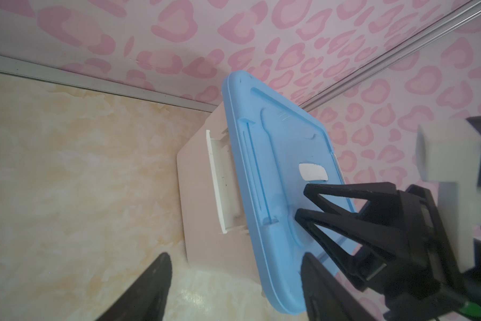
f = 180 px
- For alignment with the blue lid seen at (279, 137), what lateral step should the arm take?
- Right by 62 mm
- How far must the jaws travel forward to reach the level of the blue lid seen at (279, 137)?
- About 159 mm
- In the gripper frame, how far must I translate up or down so I'm aligned with the blue lid seen at (279, 137)?
- Up by 8 mm
